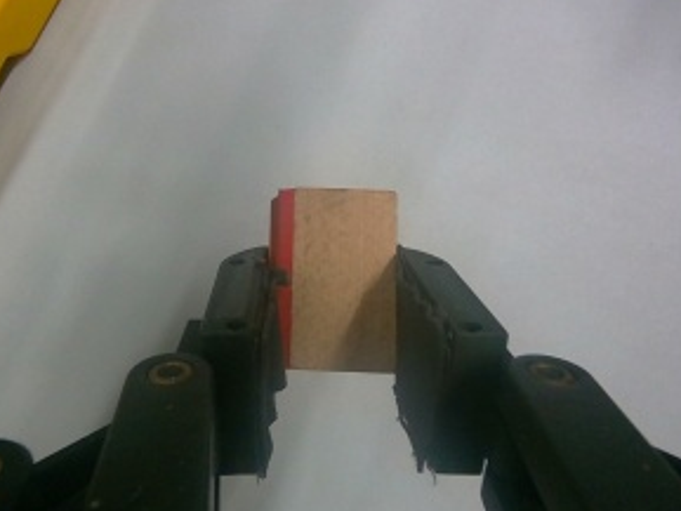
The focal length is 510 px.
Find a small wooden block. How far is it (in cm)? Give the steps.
Position in the image: (342, 295)
Opposite edges: (335, 189), (335, 368)
Size in pixels = 368 - 189 = 179 px
Actual size ≈ 3.0 cm
Distance = focal length × actual size / size in pixels = 510 × 3.0 / 179 = 8.5 cm
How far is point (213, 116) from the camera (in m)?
0.198
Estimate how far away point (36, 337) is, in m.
0.185
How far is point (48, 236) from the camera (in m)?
0.192
